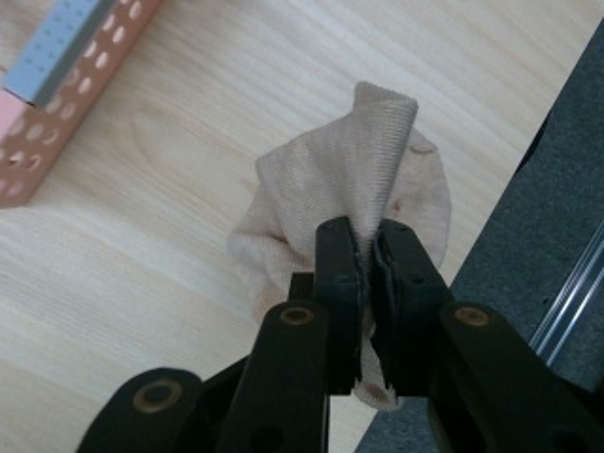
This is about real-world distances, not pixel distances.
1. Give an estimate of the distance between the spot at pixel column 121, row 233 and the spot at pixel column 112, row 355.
70 millimeters.
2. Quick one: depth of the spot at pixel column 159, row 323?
239 millimeters.
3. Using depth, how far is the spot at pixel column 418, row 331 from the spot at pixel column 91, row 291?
210 millimeters.
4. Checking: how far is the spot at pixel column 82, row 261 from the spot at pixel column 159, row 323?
54 millimeters.
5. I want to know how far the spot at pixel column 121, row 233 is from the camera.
234 millimeters.
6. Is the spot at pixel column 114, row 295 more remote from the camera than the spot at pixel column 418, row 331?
Yep.
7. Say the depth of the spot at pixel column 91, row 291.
234 millimeters.
